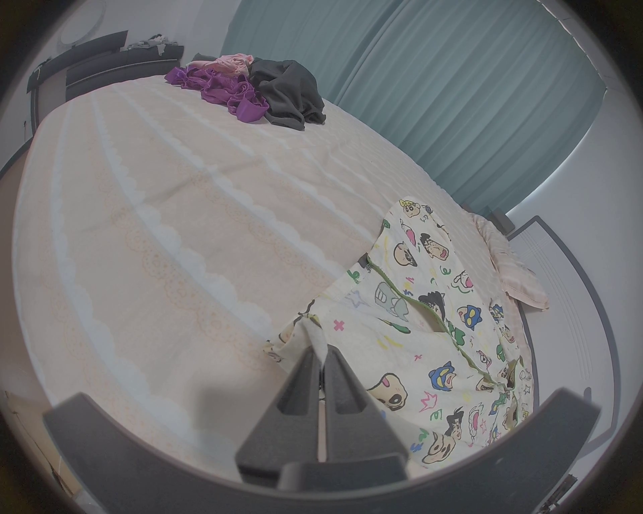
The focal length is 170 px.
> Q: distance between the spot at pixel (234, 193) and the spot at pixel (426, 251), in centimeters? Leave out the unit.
28.8
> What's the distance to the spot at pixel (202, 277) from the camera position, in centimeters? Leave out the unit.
10.0
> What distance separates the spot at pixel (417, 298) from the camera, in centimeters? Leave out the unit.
17.4
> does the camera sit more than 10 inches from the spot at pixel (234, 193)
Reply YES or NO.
NO
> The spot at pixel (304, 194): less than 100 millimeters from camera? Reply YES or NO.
NO
